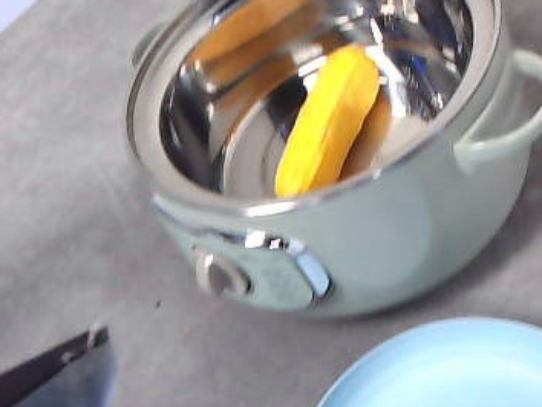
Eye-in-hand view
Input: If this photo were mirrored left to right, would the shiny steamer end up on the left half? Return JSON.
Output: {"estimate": "yes"}
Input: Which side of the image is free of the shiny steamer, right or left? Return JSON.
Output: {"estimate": "left"}
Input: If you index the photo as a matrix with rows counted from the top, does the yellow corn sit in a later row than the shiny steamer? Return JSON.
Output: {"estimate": "no"}
